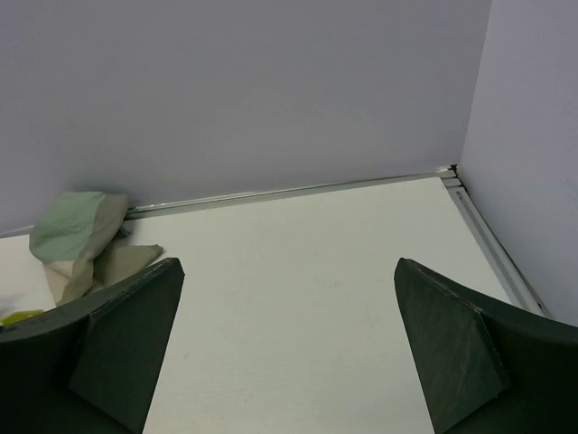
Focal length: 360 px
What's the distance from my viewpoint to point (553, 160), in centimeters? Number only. 46.7
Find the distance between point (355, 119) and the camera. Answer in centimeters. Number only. 68.3
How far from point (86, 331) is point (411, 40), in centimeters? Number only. 64.3
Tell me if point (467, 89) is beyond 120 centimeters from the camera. nope
